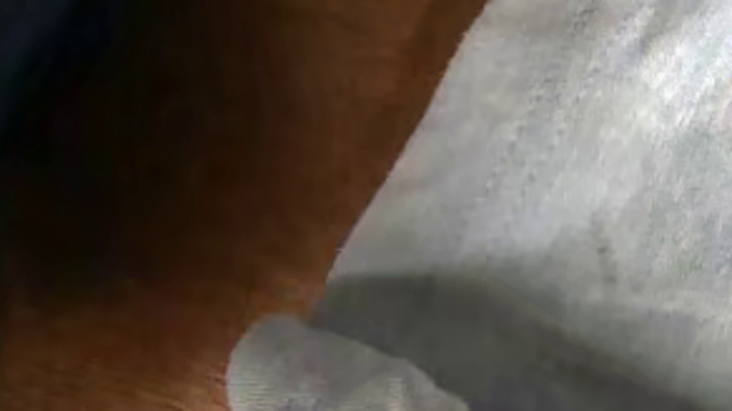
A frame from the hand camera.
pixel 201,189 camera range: 15 cm
